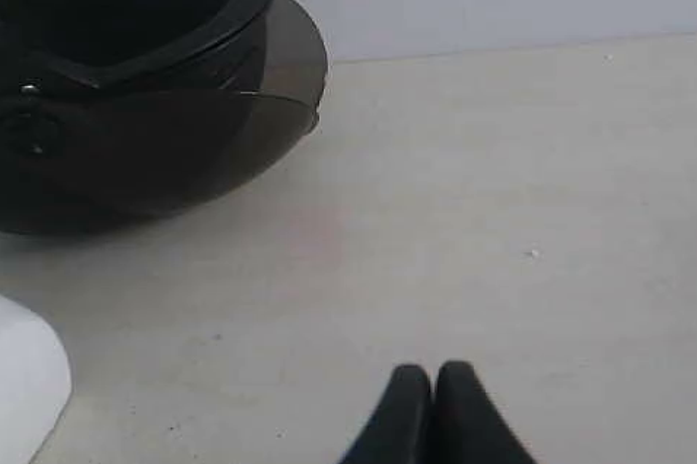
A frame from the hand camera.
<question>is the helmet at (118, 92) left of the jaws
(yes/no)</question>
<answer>yes</answer>
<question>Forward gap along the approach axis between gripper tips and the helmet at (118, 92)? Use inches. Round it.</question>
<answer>approximately 10 in</answer>
